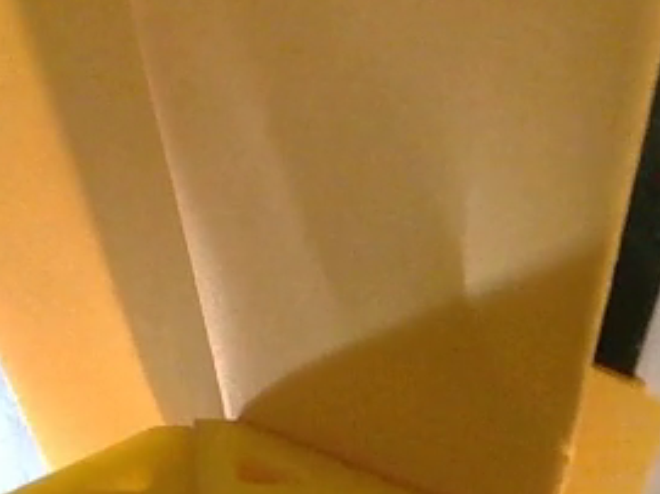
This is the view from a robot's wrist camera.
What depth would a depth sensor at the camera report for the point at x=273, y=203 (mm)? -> ~79mm
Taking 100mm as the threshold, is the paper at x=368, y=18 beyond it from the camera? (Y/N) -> N
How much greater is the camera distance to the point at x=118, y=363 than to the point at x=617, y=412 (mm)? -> ~28mm
